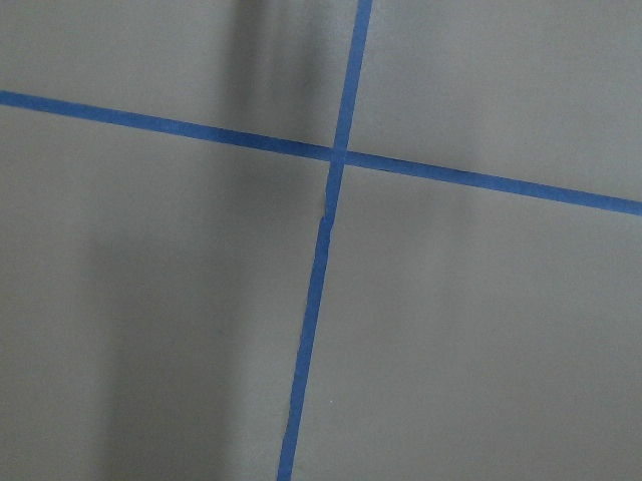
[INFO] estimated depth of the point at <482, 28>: 34.0 cm
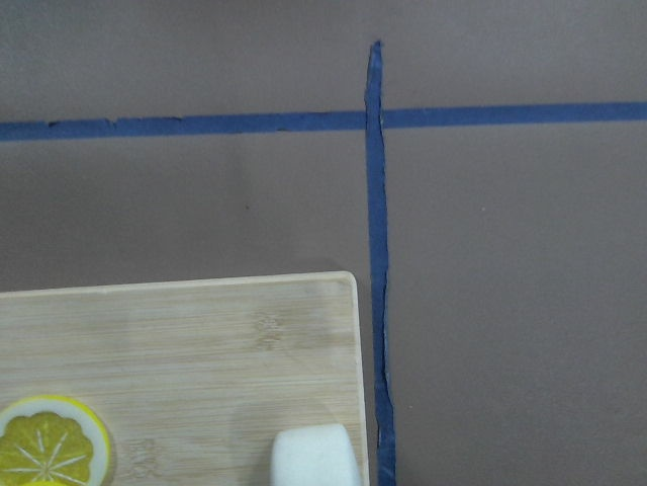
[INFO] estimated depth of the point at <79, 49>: 23.9 cm
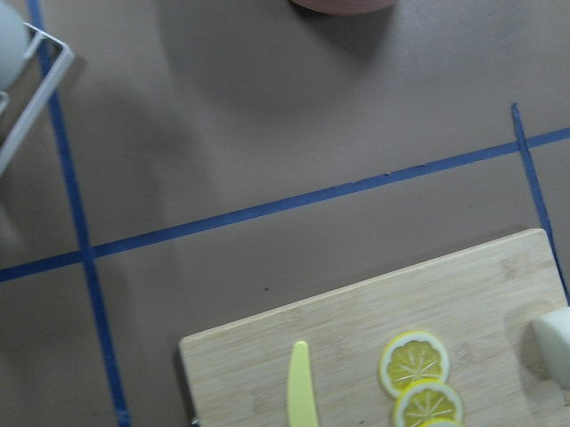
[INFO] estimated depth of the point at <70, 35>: 35.2 cm
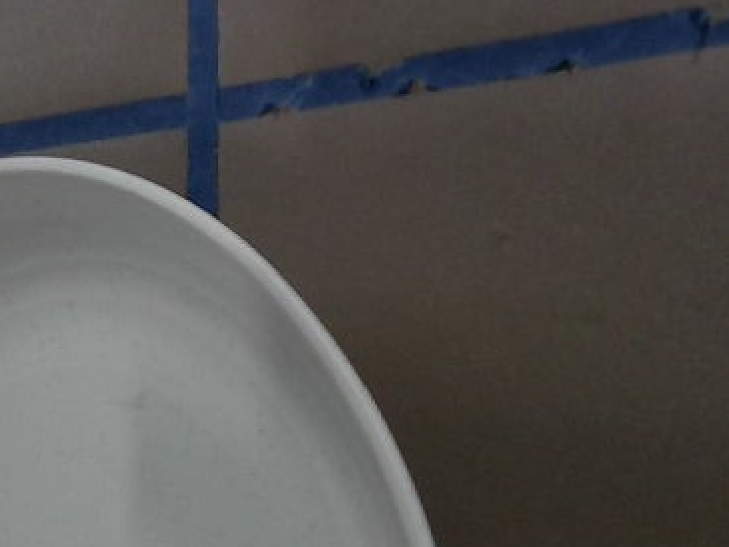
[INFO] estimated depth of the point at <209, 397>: 20.1 cm
